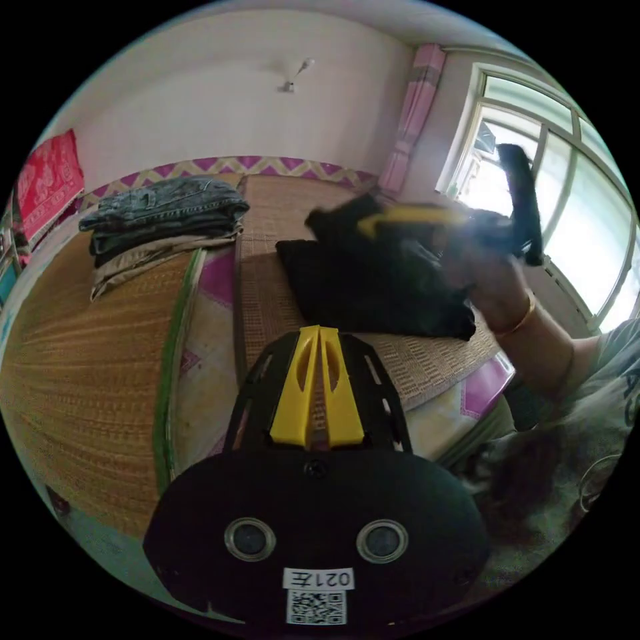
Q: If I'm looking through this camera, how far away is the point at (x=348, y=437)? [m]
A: The camera is 0.06 metres from the point at (x=348, y=437).
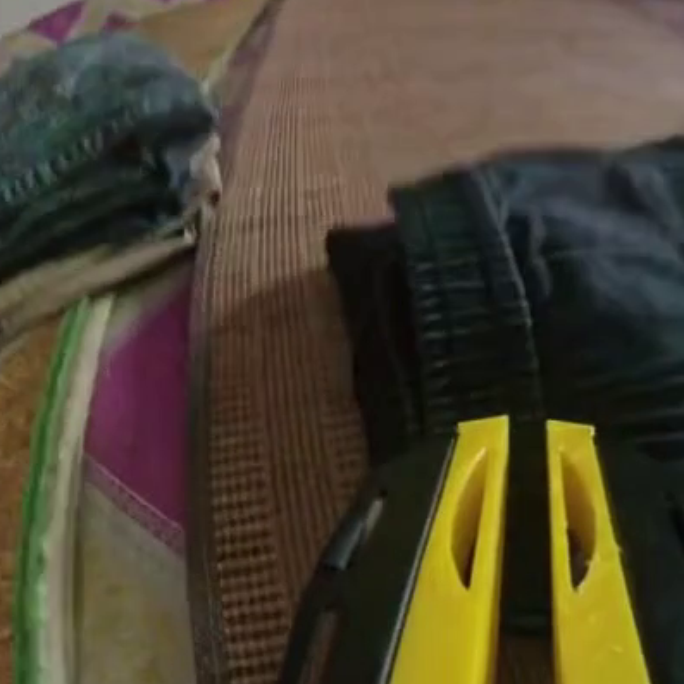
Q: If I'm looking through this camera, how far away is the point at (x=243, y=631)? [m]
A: The camera is 0.17 metres from the point at (x=243, y=631).
